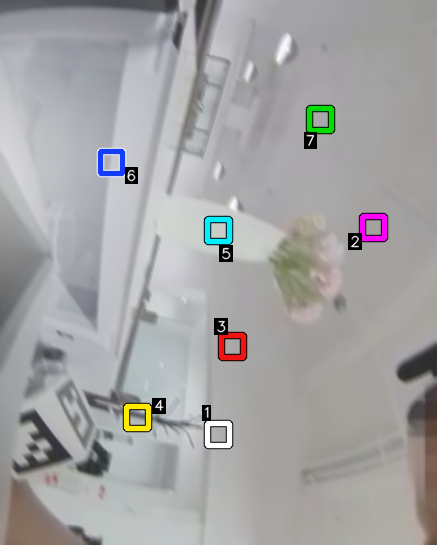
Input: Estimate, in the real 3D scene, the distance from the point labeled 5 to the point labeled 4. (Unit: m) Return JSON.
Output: {"value_m": 1.96}
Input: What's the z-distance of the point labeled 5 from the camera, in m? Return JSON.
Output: {"value_m": 0.31}
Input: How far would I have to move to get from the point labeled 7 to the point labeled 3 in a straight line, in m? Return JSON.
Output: {"value_m": 4.38}
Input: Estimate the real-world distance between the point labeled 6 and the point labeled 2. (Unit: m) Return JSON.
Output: {"value_m": 3.46}
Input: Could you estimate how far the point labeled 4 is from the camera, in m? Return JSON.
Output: {"value_m": 1.67}
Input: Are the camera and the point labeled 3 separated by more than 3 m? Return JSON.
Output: {"value": true}
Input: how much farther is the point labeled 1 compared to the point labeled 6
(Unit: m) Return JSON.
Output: {"value_m": 2.45}
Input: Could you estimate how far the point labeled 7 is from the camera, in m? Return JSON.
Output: {"value_m": 3.83}
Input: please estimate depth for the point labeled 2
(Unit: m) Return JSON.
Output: {"value_m": 2.83}
